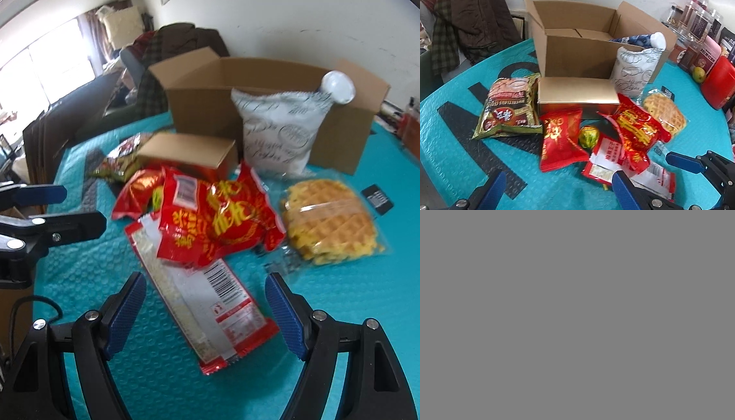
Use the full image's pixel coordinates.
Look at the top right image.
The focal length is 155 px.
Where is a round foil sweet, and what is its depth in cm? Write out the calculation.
Position in the image: (588, 137)
Edge pixels: (578, 135), (598, 139)
Span in the image = √((598 - 578)² + (139 - 135)²) = 20 px
Real span ≈ 2.2 cm
Depth = focal length · real span / span in the image = 155 · 2.2 / 20 = 17.1 cm
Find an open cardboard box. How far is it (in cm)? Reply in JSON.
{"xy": [573, 59], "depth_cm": 19.2}
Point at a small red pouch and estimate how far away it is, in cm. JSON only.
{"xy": [561, 142], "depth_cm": 15.5}
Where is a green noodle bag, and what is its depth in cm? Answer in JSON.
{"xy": [508, 109], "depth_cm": 16.7}
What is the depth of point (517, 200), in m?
0.142
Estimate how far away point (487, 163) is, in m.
0.158
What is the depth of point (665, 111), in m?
0.197
